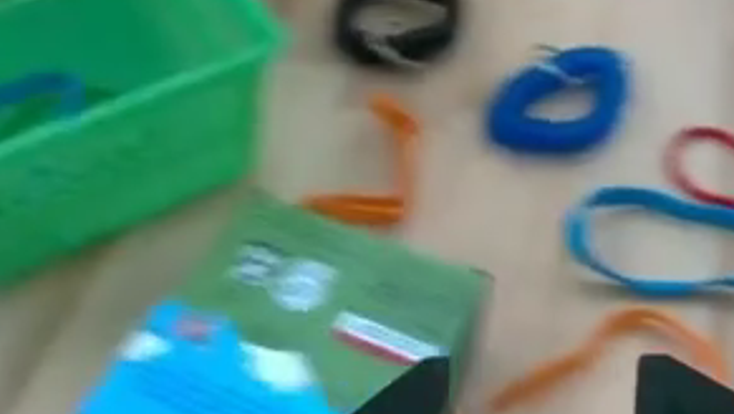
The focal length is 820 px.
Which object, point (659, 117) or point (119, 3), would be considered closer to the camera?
point (659, 117)

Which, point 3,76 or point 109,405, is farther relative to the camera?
point 3,76

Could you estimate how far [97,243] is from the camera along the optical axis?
0.824ft

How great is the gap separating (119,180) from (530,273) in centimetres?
11.8

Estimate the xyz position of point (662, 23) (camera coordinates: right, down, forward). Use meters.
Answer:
(0.118, -0.073, 0.317)

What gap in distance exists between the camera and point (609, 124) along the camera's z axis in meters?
0.273

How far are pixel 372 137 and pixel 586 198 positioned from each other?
7.6 cm

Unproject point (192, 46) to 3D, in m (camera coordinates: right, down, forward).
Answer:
(-0.056, -0.052, 0.281)

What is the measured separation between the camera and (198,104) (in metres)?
0.222

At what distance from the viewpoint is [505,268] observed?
242 mm

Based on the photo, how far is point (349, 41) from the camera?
0.306m

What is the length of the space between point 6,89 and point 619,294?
0.697 feet

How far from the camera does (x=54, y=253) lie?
0.242 metres

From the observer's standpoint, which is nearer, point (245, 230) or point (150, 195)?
point (245, 230)

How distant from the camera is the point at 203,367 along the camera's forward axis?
7.60 inches

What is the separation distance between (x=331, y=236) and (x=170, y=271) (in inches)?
2.24

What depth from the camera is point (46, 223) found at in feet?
0.748
